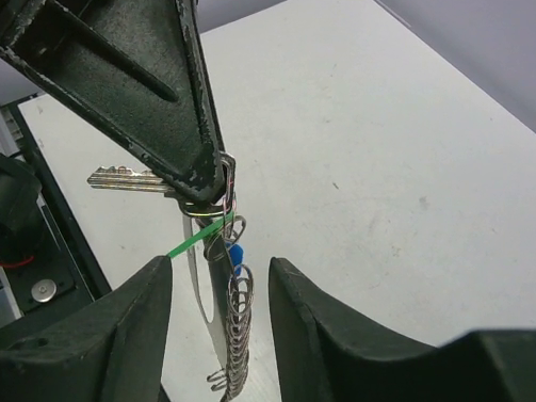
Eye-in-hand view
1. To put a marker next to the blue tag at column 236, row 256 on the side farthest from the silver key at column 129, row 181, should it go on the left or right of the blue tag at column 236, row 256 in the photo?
right
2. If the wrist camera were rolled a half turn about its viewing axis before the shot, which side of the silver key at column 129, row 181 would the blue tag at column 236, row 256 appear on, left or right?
left
